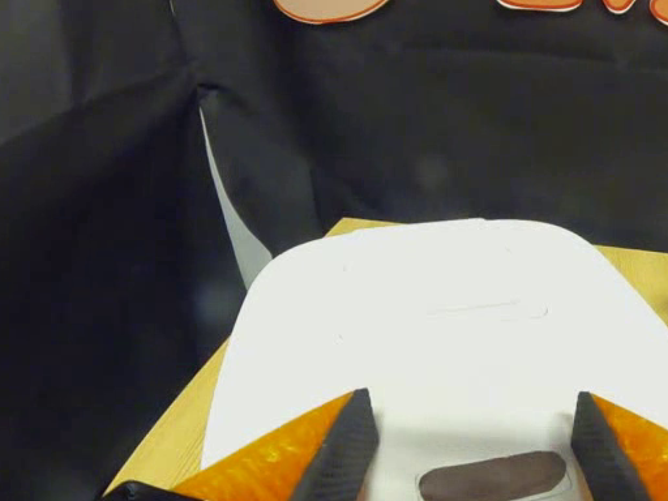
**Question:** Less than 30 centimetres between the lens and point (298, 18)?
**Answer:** No

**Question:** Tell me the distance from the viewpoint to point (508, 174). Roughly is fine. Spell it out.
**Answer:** Sixty centimetres

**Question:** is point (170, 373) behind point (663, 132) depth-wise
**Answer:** Yes

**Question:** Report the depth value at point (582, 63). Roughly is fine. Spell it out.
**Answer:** Forty-three centimetres

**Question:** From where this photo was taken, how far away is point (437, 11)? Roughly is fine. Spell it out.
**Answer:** Fifty centimetres

